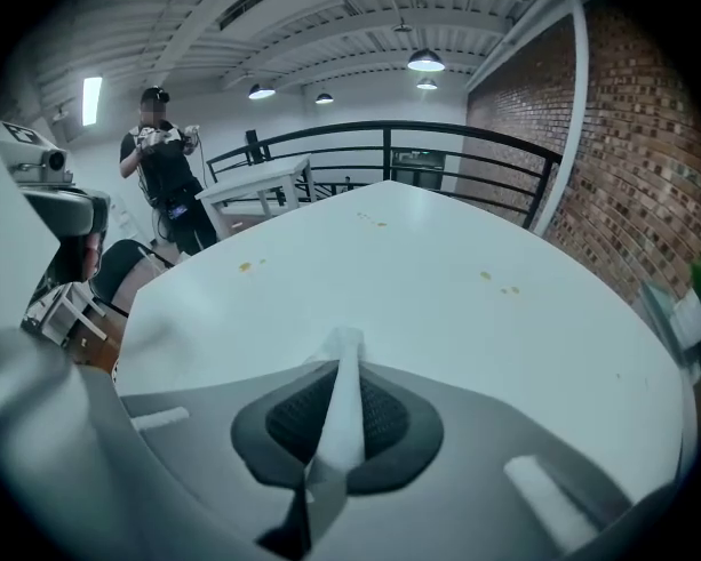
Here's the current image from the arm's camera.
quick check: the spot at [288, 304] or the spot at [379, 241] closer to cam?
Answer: the spot at [288, 304]
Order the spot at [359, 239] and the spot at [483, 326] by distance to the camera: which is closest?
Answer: the spot at [483, 326]
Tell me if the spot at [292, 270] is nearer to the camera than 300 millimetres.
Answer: yes
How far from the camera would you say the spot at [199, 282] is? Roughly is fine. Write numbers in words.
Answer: one hundred eighty-one millimetres
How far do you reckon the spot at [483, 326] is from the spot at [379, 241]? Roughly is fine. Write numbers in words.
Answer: one hundred forty-five millimetres
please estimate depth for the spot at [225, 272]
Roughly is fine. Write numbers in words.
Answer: one hundred ninety-one millimetres
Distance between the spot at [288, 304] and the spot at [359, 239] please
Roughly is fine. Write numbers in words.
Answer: one hundred twenty-one millimetres
